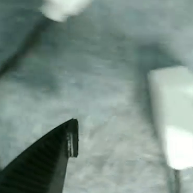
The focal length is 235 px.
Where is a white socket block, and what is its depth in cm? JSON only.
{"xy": [179, 115], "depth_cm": 11.6}
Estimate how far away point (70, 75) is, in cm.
13.1
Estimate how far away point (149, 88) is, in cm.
13.4
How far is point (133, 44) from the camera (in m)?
0.125
